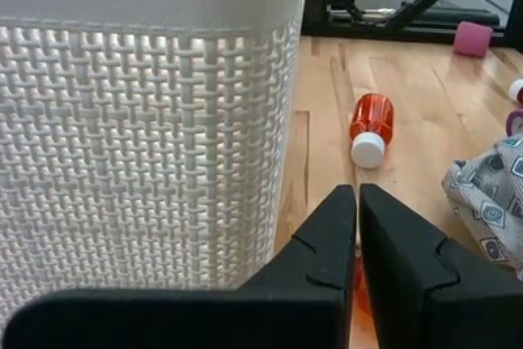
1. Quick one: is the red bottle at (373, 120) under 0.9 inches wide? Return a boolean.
False
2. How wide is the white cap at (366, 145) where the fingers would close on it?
1.2 inches
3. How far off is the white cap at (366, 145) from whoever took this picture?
14.9 inches
